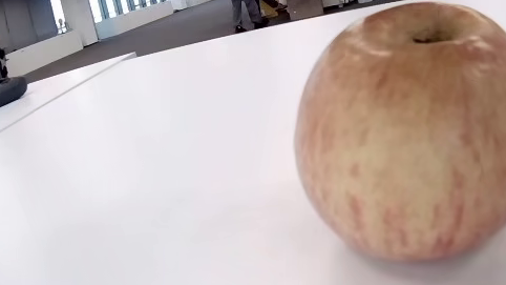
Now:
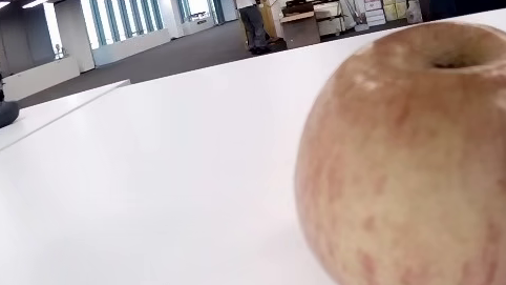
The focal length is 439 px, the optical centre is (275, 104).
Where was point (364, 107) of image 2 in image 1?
[351, 74]
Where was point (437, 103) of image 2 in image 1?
[409, 71]
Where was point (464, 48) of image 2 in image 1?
[440, 26]
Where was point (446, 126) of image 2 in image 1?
[416, 90]
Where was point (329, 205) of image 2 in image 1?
[322, 156]
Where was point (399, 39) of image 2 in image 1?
[385, 17]
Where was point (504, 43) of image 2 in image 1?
[475, 21]
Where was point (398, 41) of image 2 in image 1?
[384, 18]
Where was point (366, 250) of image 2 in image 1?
[353, 194]
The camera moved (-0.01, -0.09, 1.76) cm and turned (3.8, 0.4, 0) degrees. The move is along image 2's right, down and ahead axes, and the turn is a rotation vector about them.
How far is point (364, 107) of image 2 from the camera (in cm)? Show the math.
Same point in image 1: (351, 74)
Lens distortion: small
With the camera's turn undone = (351, 74) rotated by (-3.8, -0.4, 0) degrees = (348, 103)
Shift in x = 348 - 364 = -16 px
Pixels from centre = 348 - 275 = 73 px
Depth = (focal length * move right - pixels from centre * move ahead) / shift = (439 * (-0.01) - 73 * 1.76) / (-16) = (-4.39 - 128.48) / (-16) = -132.87 / (-16) = 8.3 cm
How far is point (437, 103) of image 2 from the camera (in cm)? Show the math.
Same point in image 1: (409, 71)
Lens distortion: too large to triangulate
Depth by eye: about 7.0 cm
